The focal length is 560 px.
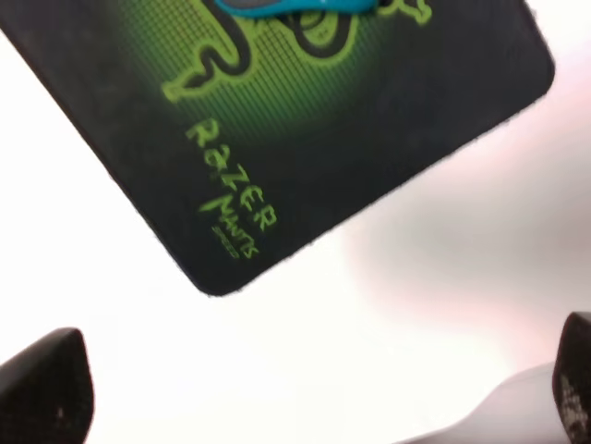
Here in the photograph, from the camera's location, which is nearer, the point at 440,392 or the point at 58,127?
the point at 58,127

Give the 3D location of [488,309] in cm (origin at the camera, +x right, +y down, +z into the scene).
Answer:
(12.1, 5.4, 36.5)

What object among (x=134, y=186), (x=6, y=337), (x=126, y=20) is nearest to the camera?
(x=126, y=20)

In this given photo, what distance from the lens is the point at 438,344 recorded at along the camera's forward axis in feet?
1.213

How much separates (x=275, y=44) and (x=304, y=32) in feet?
0.057

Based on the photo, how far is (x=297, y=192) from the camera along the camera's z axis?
339 mm

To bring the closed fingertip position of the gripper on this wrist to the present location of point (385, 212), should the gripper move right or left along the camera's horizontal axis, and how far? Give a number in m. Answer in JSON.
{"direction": "right", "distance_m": 0.049}

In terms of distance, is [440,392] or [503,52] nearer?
[503,52]

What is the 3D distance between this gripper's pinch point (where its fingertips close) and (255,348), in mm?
251

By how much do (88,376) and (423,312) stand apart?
0.292 meters

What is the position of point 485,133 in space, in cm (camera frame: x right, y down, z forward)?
(10.9, -5.5, 33.5)

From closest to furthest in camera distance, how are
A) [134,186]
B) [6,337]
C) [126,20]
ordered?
[126,20]
[134,186]
[6,337]

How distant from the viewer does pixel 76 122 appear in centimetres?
32.6

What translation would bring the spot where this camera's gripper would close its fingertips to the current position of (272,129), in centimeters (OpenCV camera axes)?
(-2.0, -8.7, 20.5)

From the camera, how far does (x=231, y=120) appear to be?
0.326m

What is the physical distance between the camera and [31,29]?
1.019ft

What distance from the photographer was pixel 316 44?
0.316 metres

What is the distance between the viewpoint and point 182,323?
36.1 centimetres

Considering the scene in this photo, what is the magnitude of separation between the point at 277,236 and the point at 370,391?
125mm

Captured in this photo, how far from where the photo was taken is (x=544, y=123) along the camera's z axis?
0.335 meters

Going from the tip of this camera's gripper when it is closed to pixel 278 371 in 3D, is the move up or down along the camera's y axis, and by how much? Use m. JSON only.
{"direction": "down", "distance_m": 0.066}

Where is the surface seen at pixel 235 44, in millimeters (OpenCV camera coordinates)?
(-37, -101, 315)

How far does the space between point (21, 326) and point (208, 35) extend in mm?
215

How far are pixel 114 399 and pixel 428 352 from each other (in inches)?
11.85

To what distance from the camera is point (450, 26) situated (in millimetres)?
317

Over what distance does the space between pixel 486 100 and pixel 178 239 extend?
0.201m

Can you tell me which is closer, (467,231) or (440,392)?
(467,231)
